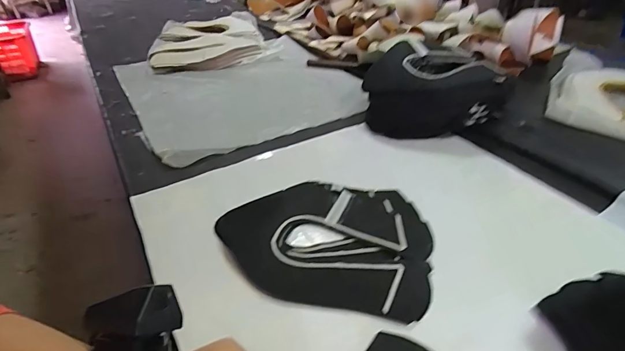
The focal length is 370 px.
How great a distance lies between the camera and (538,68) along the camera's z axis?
85.1 centimetres

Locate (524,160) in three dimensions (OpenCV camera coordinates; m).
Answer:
(0.334, -0.024, 0.588)

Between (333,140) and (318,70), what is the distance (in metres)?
0.345

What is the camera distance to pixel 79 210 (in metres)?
1.567

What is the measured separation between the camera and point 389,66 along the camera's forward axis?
650 millimetres

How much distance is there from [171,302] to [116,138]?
0.538 metres

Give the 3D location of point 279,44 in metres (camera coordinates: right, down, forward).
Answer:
(-0.092, -0.365, 1.036)

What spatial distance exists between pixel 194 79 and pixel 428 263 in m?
0.678

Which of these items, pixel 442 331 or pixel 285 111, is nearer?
pixel 442 331

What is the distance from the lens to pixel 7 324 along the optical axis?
0.841 ft

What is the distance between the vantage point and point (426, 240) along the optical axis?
17.09 inches

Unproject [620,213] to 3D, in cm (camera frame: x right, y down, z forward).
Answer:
(39.0, 4.9, 47.2)

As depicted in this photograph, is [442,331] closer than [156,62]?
Yes

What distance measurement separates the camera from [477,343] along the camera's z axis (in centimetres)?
33.8

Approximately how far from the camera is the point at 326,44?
40.30 inches

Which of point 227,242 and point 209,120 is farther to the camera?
point 209,120

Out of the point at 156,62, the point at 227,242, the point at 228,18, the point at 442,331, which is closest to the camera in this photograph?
the point at 442,331

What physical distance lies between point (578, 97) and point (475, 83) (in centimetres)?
21.0

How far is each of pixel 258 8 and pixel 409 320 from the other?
126.3 cm

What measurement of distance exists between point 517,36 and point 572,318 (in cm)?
65.7

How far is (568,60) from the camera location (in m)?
0.835

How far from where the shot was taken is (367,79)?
2.139ft

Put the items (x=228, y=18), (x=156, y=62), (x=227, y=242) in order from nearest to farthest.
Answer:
1. (x=227, y=242)
2. (x=156, y=62)
3. (x=228, y=18)
